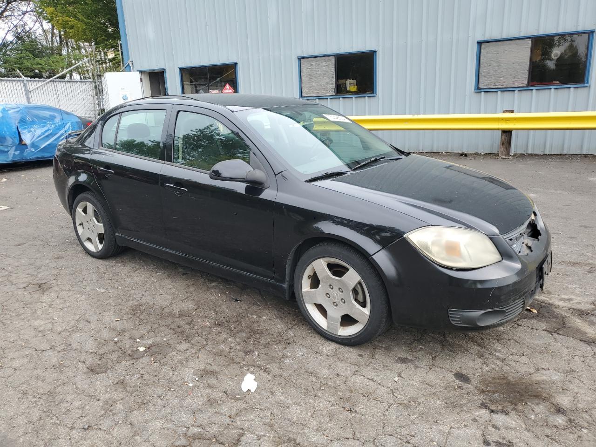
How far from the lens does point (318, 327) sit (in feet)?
10.8

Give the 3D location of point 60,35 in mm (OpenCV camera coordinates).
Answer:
(-20073, -15866, 40188)

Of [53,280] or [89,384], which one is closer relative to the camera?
[89,384]

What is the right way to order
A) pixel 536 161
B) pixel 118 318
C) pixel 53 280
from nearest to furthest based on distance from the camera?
1. pixel 118 318
2. pixel 53 280
3. pixel 536 161

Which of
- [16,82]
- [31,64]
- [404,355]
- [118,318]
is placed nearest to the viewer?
[404,355]

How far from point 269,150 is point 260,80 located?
10.4 meters

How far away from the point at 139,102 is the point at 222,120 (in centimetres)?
120

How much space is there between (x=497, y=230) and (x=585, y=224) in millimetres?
3526

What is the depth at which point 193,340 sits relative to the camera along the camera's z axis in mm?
3340

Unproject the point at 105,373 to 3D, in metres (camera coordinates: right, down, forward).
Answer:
(-1.20, 0.94, 2.97)

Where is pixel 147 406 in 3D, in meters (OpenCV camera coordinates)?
(-0.84, 1.02, 2.65)

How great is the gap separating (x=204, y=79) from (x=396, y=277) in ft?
42.9

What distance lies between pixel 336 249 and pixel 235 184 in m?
0.94

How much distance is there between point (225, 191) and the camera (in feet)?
11.5

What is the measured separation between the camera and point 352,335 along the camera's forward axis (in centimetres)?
312

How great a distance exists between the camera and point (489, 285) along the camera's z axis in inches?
105

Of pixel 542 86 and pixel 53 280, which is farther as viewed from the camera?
pixel 542 86

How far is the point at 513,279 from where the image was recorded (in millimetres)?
2736

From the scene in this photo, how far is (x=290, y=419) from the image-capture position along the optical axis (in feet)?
8.30

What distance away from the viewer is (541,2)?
9.57 meters

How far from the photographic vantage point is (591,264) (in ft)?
14.4

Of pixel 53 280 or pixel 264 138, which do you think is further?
pixel 53 280

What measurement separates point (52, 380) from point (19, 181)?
784cm
